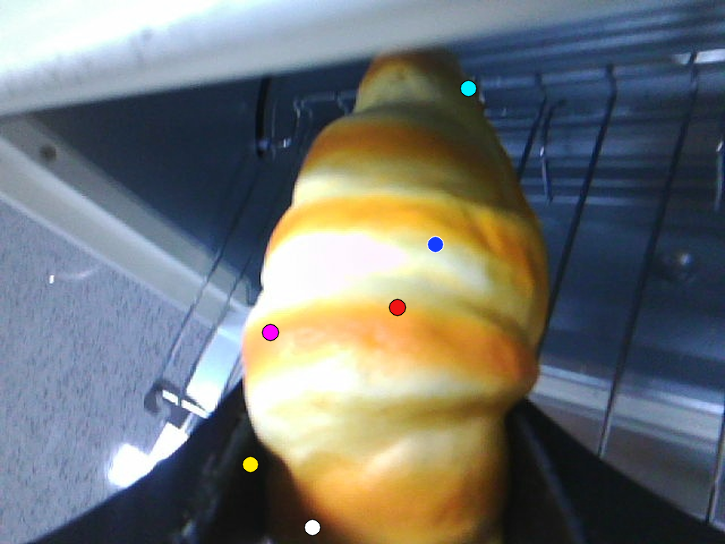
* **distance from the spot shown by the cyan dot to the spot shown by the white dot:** 95 mm
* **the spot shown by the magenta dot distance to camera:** 94 mm
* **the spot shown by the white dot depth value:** 90 mm
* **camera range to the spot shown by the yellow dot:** 87 mm
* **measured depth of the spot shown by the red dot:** 89 mm
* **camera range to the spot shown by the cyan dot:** 127 mm
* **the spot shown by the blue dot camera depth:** 93 mm
